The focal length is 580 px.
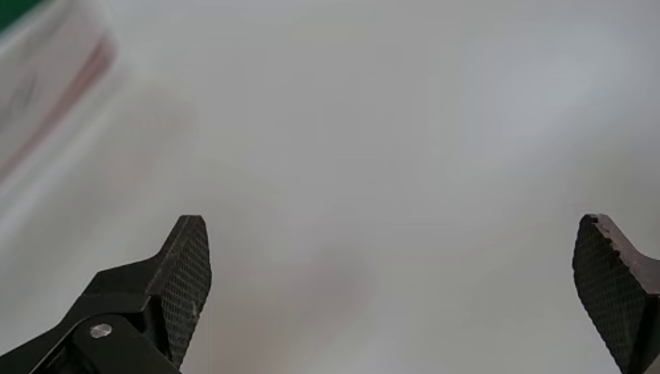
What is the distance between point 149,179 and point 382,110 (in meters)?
0.17

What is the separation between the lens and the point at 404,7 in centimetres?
44.8

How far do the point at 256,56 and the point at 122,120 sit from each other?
4.03 inches

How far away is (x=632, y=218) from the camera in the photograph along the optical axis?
45.8cm

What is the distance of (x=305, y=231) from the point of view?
39.7 cm

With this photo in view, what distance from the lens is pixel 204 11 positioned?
16.47 inches

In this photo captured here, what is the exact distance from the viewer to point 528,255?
43.3 centimetres

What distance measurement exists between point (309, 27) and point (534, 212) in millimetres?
221

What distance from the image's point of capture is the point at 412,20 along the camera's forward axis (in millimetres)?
447

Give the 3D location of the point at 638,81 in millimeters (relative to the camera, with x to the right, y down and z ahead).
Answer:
(262, -90, 483)

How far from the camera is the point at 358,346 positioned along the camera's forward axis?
39.2 cm

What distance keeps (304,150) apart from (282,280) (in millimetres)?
92

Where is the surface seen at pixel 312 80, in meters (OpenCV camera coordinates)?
(-0.013, -0.077, 0.421)

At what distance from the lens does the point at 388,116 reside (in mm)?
428

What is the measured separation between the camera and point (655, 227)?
0.46m

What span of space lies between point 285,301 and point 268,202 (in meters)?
0.07

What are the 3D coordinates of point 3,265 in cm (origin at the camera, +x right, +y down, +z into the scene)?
(-19.8, 4.8, 35.1)

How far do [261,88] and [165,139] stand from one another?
0.08 meters
